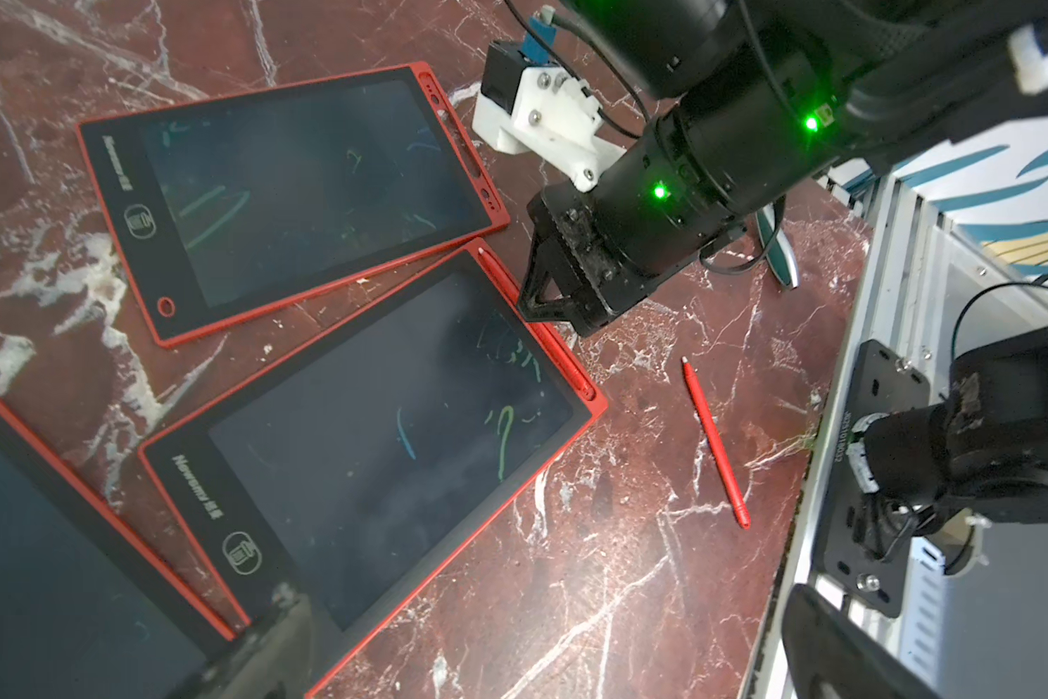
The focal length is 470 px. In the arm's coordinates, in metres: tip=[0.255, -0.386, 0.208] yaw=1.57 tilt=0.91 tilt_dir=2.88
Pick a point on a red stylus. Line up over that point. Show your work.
Red stylus: at (691, 379)
Where the gripper would land: (438, 569)
Gap right in the picture ≈ 0.175 m
Gap up in the picture ≈ 0.117 m
Picture right, in the arm's axes = (cos(yaw), sin(yaw)) = (cos(1.57), sin(1.57)) = (0.001, 1.000)
Picture up, in the arm's axes = (-sin(yaw), cos(yaw)) = (-1.000, 0.001)
Move = gap right × picture right + gap up × picture up = 0.175 × (0.001, 1.000) + 0.117 × (-1.000, 0.001) = (-0.117, 0.175) m
New position = tip + move = (0.255, -0.386) + (-0.117, 0.175) = (0.138, -0.211) m
Distance to move = √((-0.117)² + 0.175²) = 0.211 m
Lined up before the move (within 0.02 m)? 0.211 ≥ 0.02, so no
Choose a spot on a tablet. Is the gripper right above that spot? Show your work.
Tablet: at (274, 193)
Where the gripper would land: (438, 569)
Gap right in the picture ≈ -0.121 m
Gap up in the picture ≈ 0.205 m
Picture right, in the arm's axes = (cos(yaw), sin(yaw)) = (cos(1.57), sin(1.57)) = (0.001, 1.000)
Picture up, in the arm's axes = (-sin(yaw), cos(yaw)) = (-1.000, 0.001)
Move = gap right × picture right + gap up × picture up = -0.121 × (0.001, 1.000) + 0.205 × (-1.000, 0.001) = (-0.205, -0.121) m
New position = tip + move = (0.255, -0.386) + (-0.205, -0.121) = (0.050, -0.507) m
Distance to move = √((-0.205)² + (-0.121)²) = 0.238 m
Lined up (within 0.02 m)? 0.238 ≥ 0.02, so no
